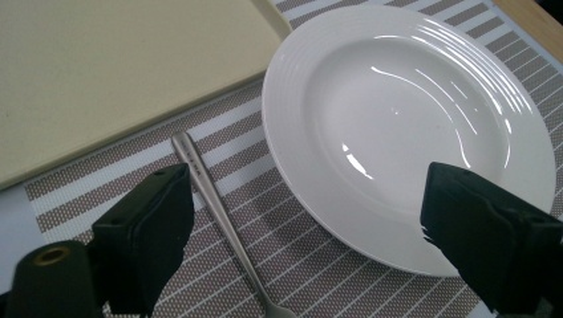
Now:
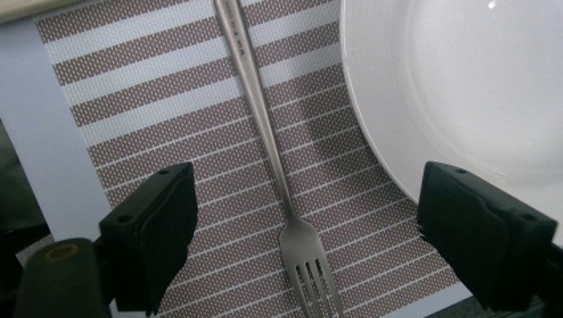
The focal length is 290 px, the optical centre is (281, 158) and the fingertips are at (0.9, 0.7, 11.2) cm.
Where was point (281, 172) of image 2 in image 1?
[249, 265]
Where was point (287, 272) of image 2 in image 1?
out of view
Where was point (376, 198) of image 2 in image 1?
[341, 268]
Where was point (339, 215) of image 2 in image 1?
[312, 294]
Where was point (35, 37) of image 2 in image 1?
[23, 198]
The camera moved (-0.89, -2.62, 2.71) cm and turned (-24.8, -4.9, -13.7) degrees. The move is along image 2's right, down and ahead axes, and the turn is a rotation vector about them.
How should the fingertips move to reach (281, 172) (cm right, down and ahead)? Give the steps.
In image 1: (249, 265)
Lens distortion: small
With the camera's turn undone = (249, 265) rotated by (24.8, 4.9, 13.7) degrees = (267, 129)
Shift in y = 129 - 172 = -43 px
Pixels from centre = 129 - 158 = -29 px
Depth = (focal length × move down - pixels from centre × move ahead) / shift = (290 × (-2.62) - (-29) × 2.71) / (-43) = (-759.8 - (-78.59)) / (-43) = -681.21 / (-43) = 15.8 cm
Right of the camera = (x - centre x) × depth / focal length = (281 - 281) × 15.8 / 290 = 0.0 cm
Down from the camera = (y - centre y) × depth / focal length = (172 - 158) × 15.8 / 290 = 0.8 cm
Offset = (right, down, depth) - fingertips = (0.0, 0.8, 15.8) - (0.9, 0.7, 11.2) = (-0.9, 0.1, 4.6) cm
Between the fingers? no
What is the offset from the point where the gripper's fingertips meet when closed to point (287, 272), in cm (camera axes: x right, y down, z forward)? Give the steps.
In image 1: out of view, so can't triangulate
Depth ≈ 16.4 cm
Right of the camera = (x - centre x) × depth / focal length = (287 - 281) × 16.4 / 290 = 0.3 cm
Down from the camera = (y - centre y) × depth / focal length = (272 - 158) × 16.4 / 290 = 6.4 cm
Offset = (right, down, depth) - fingertips = (0.3, 6.4, 16.4) - (0.9, 0.7, 11.2) = (-0.6, 5.7, 5.2) cm
Between the fingers? no
